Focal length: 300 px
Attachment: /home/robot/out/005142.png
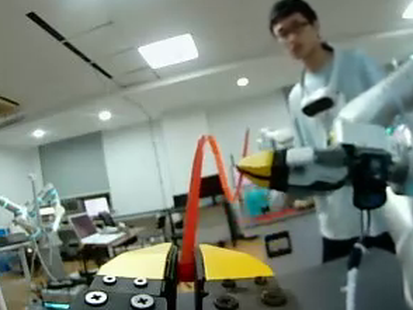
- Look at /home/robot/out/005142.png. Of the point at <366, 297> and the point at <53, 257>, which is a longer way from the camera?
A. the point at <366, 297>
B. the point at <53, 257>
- B.
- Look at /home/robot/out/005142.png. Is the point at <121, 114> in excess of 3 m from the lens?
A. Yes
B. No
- A.
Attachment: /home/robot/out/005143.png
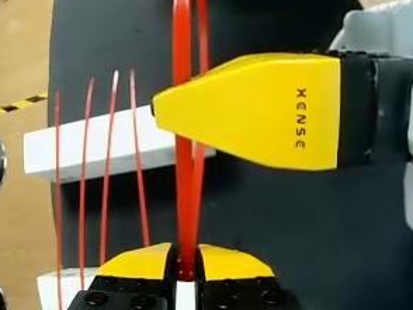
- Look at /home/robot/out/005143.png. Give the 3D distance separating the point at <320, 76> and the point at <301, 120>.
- 0.01 m
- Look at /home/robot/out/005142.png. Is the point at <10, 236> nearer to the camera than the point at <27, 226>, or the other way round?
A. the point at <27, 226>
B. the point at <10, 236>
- A.
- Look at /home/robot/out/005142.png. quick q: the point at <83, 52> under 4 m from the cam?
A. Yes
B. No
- A.
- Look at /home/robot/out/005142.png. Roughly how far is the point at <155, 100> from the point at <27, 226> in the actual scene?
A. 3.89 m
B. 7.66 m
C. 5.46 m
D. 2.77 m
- D.
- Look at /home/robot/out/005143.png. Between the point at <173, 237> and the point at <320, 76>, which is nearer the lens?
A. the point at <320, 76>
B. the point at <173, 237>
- A.
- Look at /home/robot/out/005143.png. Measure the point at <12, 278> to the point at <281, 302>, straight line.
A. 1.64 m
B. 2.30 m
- A.
